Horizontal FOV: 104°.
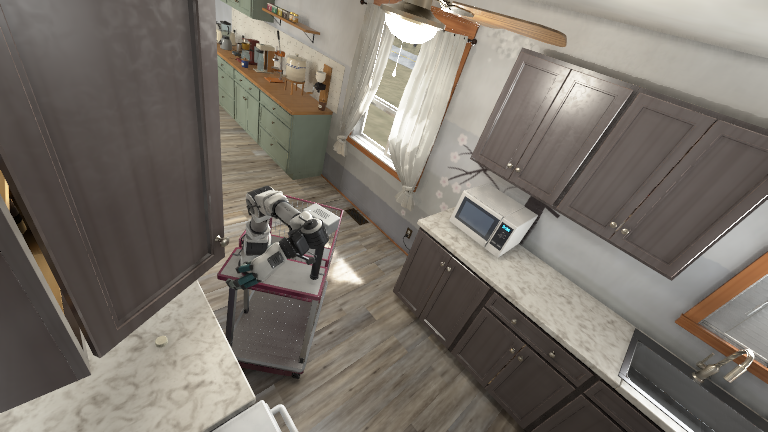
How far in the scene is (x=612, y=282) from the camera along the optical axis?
79.23 inches

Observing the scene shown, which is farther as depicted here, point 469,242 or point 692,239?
point 469,242

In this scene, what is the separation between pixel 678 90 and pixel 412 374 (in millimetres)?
2375

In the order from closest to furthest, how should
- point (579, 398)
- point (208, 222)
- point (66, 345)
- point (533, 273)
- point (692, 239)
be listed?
1. point (66, 345)
2. point (208, 222)
3. point (692, 239)
4. point (579, 398)
5. point (533, 273)

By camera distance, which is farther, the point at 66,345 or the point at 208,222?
the point at 208,222

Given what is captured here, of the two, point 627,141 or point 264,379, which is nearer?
point 627,141

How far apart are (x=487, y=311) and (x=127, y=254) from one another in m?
1.97

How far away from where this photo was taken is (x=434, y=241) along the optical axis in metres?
2.25

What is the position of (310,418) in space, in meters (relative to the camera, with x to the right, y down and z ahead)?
(-0.453, 1.249, 1.878)

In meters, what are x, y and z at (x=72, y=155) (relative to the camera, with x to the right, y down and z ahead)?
(-0.448, -0.087, 0.438)

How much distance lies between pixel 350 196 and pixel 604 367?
2959mm

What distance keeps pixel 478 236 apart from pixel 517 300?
0.52m

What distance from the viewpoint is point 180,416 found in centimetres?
100.2

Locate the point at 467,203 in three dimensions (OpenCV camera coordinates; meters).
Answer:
(0.608, -0.091, 2.216)

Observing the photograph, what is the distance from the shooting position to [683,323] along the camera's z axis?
1782mm

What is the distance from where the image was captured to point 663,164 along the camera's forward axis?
146.6 centimetres

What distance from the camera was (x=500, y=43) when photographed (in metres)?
2.17

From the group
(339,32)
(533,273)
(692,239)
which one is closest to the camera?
(692,239)

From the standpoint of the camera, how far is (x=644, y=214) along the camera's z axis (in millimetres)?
1561

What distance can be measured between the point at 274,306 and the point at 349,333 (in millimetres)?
618

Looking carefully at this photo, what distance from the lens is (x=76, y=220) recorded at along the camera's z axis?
0.47 m

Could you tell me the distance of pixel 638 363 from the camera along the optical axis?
6.201 ft

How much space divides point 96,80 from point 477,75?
2.40 meters
